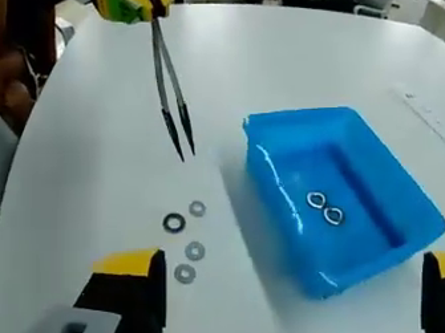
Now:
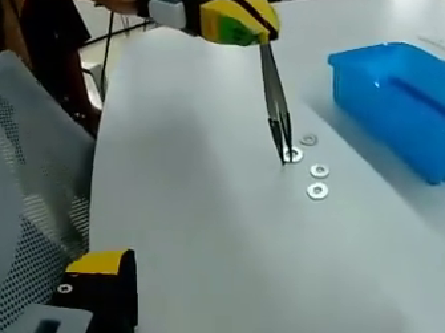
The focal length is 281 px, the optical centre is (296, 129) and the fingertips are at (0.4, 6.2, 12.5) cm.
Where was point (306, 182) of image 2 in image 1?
[177, 259]
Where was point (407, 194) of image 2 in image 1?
[280, 304]
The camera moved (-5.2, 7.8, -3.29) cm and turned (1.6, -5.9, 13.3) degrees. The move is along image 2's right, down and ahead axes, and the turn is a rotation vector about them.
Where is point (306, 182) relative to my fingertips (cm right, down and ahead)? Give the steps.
Same point in image 1: (177, 259)
Lens distortion: too large to triangulate
Estimated depth ≈ 21.7 cm
Right of the camera = (x - centre x) · depth / focal length = (306 - 296) · 21.7 / 281 = 0.8 cm
Down from the camera = (y - centre y) · depth / focal length = (182 - 129) · 21.7 / 281 = 4.1 cm
From the fingertips = (right, down, depth) - fingertips = (0.8, 4.1, 21.7) - (0.4, 6.2, 12.5) = (0.4, -2.1, 9.2) cm
If I closed now, would that point be between the fingertips? no
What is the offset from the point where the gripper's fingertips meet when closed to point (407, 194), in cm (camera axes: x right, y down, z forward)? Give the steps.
Same point in image 1: (280, 304)
Lens distortion: too large to triangulate
Estimated depth ≈ 20.2 cm
Right of the camera ≈ 8.6 cm
Down from the camera ≈ 5.1 cm
From the fingertips = (right, down, depth) - fingertips = (8.6, 5.1, 20.2) - (0.4, 6.2, 12.5) = (8.2, -1.1, 7.7) cm
If I closed now, would that point be between the fingertips? no
